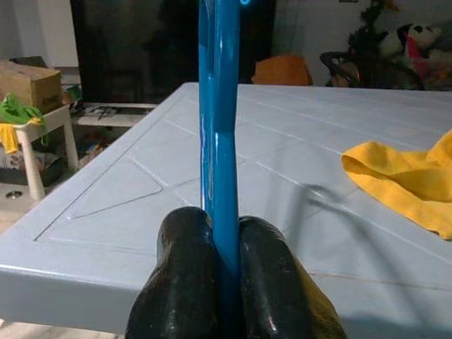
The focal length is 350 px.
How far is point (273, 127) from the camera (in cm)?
52.6
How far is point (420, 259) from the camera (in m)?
0.232
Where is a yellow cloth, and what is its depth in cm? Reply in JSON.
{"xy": [5, 130], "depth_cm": 169.6}
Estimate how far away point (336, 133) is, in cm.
50.4
